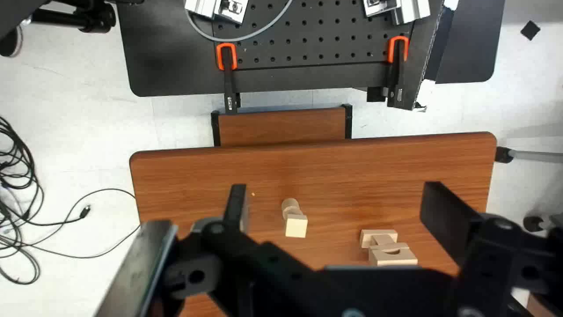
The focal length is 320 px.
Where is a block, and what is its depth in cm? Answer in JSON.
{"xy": [296, 221], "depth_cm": 47.2}
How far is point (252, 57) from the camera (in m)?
0.499
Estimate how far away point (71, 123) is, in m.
1.165
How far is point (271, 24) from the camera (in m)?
0.480
